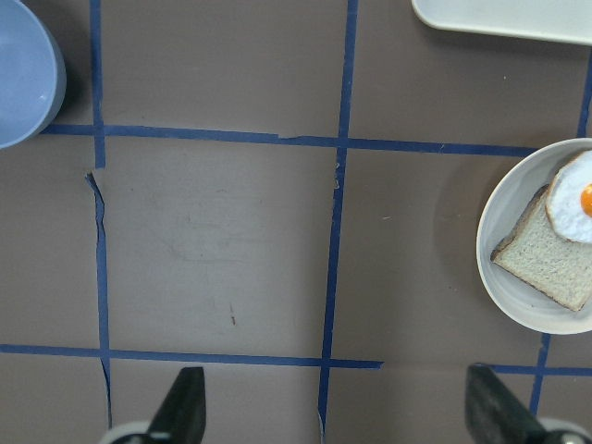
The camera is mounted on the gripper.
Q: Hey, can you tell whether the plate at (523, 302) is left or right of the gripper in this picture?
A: right
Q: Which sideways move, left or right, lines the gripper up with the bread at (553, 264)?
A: right
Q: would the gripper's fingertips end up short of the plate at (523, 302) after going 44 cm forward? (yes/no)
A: No
